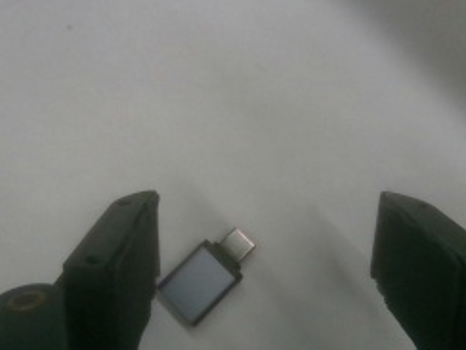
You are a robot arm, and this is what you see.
In the real world, how long is the small adapter at x=203, y=280?
3 centimetres
Looking at this photo, what's the depth of the small adapter at x=203, y=280?
11 centimetres
